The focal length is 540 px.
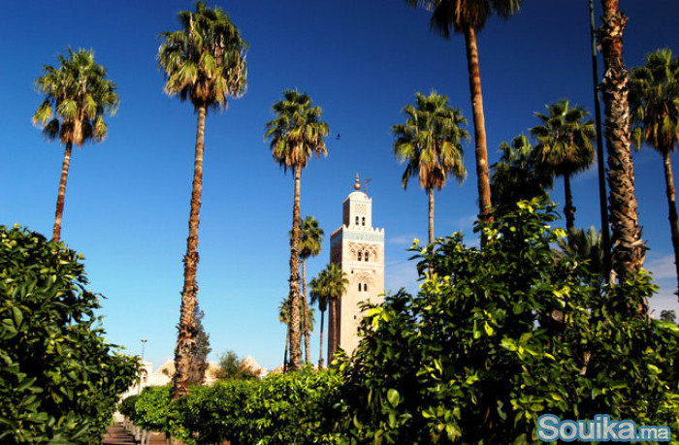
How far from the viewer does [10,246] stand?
17.0 ft

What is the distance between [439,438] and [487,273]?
5.06 ft

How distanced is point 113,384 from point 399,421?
13.2ft

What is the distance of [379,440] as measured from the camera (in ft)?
16.2

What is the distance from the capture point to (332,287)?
5694 centimetres

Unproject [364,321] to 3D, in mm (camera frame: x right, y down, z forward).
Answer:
(250, 998, 5426)

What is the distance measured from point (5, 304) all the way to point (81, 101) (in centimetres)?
2405

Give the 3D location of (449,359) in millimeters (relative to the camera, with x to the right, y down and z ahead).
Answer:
(1005, 1249, 4910)

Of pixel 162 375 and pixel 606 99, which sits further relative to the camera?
pixel 162 375

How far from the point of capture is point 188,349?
18328mm

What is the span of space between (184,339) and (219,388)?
88.2 inches

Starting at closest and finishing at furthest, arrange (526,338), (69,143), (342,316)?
(526,338), (69,143), (342,316)

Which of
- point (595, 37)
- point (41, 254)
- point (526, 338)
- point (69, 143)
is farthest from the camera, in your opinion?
point (69, 143)

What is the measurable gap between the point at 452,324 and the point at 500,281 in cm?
61

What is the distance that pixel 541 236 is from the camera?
5.20 metres

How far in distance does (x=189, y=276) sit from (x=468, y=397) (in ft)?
49.5

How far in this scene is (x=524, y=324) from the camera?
4824 mm

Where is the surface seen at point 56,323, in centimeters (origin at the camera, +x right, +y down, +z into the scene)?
(-281, 100, 534)

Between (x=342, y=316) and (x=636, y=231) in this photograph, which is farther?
(x=342, y=316)

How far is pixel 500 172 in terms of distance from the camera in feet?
100

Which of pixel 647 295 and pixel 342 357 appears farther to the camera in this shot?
pixel 342 357

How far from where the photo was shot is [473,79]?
12.0 metres

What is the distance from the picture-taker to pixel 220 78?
21562 millimetres
